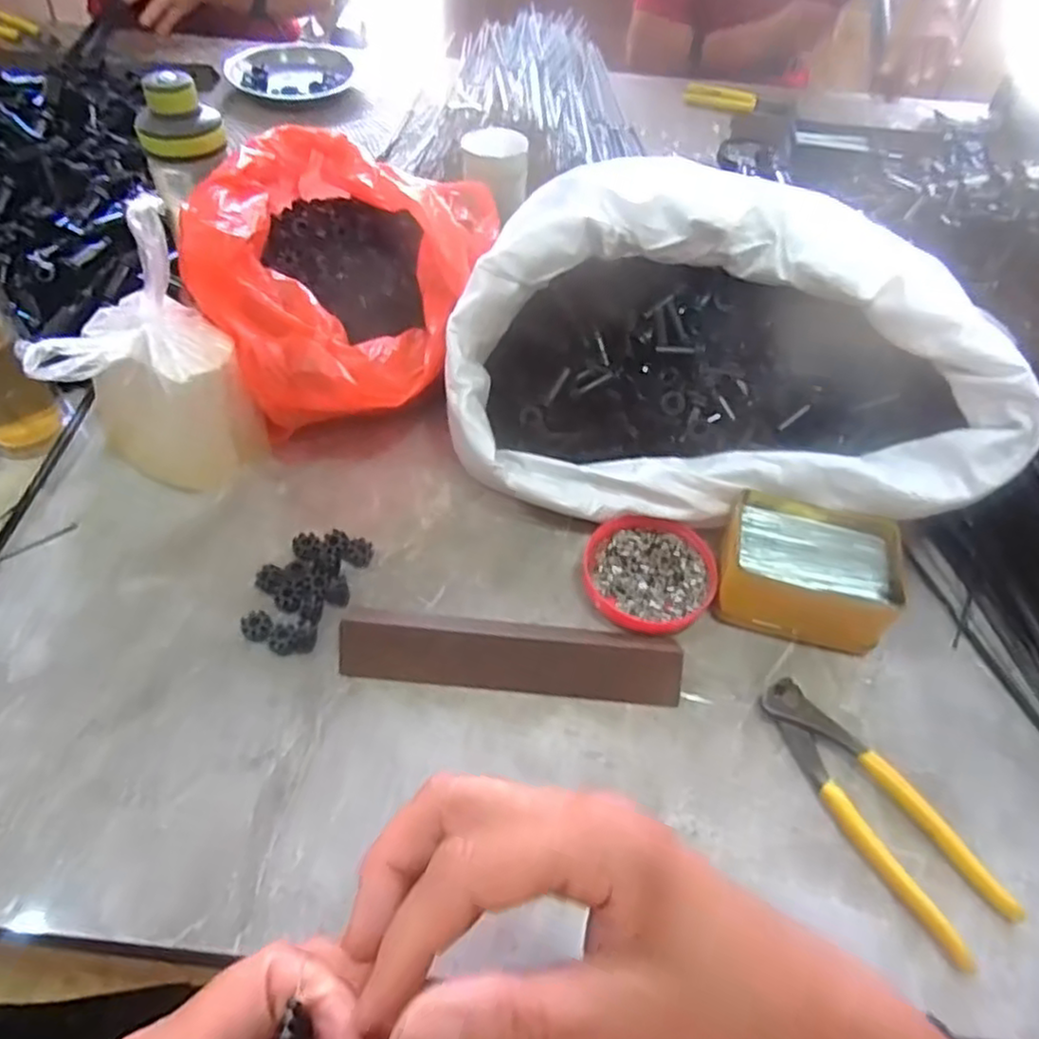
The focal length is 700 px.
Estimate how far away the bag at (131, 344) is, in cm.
49.6
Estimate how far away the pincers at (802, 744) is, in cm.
40.5
